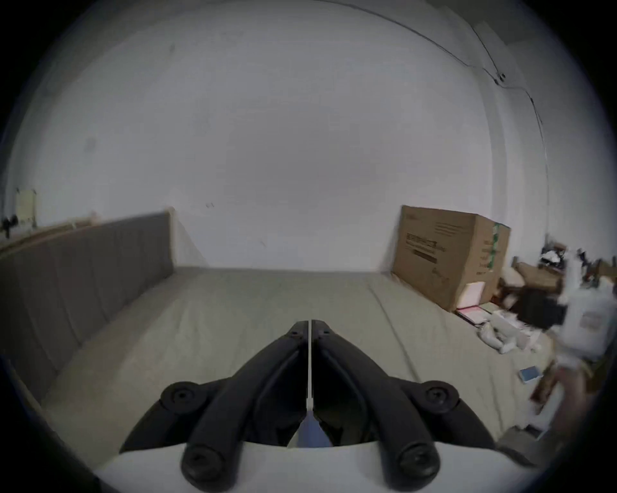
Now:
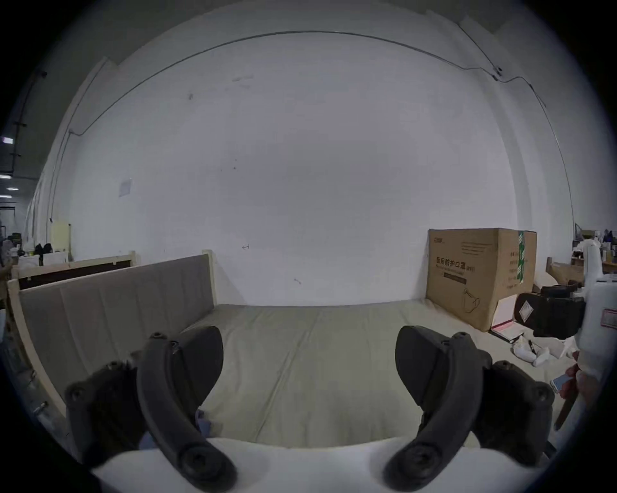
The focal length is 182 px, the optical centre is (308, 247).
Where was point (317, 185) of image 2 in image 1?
[292, 145]
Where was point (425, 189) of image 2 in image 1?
[404, 165]
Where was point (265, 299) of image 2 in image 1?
[227, 262]
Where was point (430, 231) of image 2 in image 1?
[403, 207]
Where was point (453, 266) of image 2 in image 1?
[424, 244]
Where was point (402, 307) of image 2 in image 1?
[368, 279]
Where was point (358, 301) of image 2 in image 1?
[323, 269]
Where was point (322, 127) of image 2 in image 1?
[306, 87]
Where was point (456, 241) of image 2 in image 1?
[430, 220]
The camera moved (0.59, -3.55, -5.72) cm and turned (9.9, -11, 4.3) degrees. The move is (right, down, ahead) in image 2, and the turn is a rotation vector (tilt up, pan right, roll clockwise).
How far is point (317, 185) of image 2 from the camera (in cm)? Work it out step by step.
Match in image 1: (292, 145)
Lens distortion: too large to triangulate
Estimated depth ≈ 111.2 cm
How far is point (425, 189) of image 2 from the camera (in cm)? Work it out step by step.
Match in image 1: (404, 165)
Lens distortion: too large to triangulate
Estimated depth ≈ 110.1 cm
